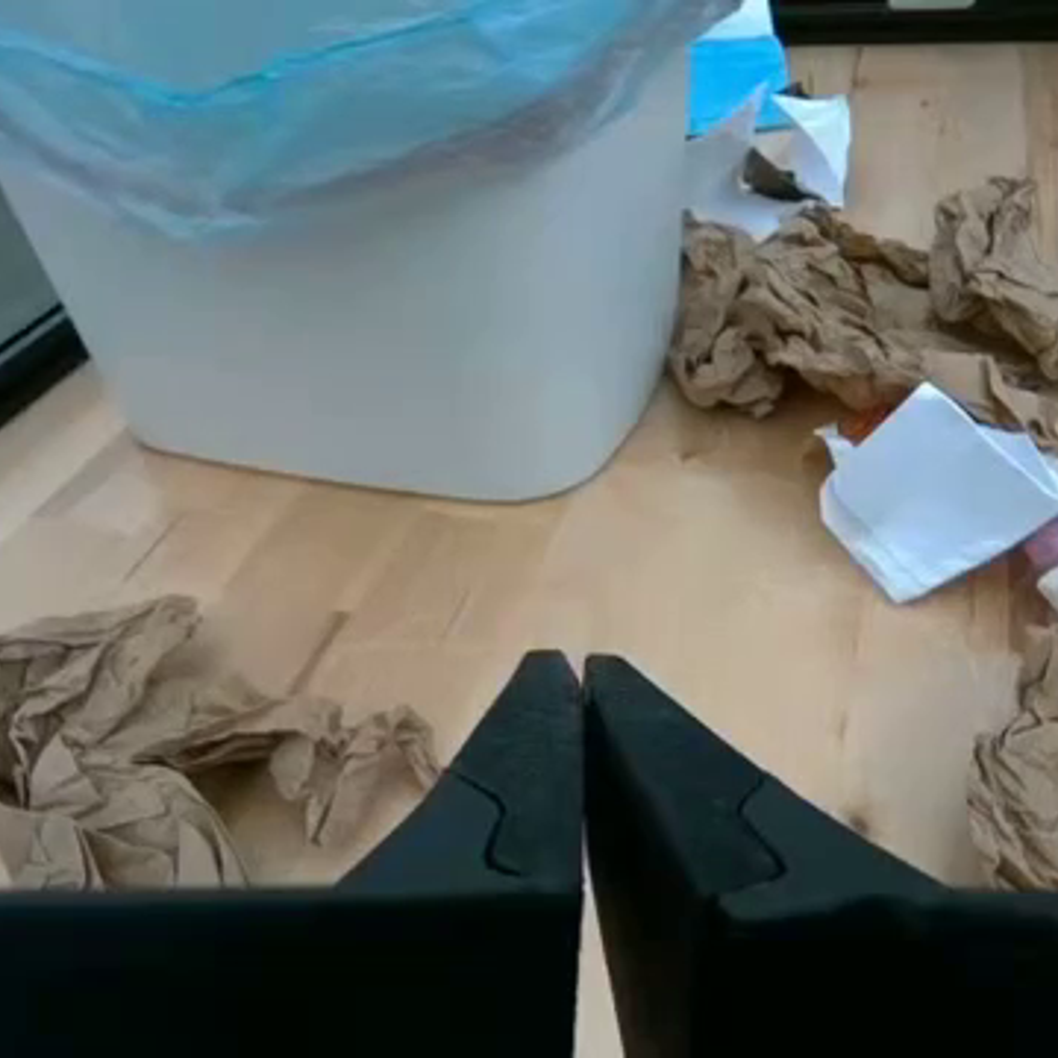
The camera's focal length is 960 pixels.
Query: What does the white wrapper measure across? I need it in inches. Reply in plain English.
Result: The white wrapper has a width of 1.9 inches.
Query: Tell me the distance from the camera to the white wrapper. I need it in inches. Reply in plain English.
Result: The distance from the camera to the white wrapper is 9.6 inches.
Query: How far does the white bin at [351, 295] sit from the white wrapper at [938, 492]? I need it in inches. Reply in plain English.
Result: The white wrapper and the white bin are 6.4 inches apart.
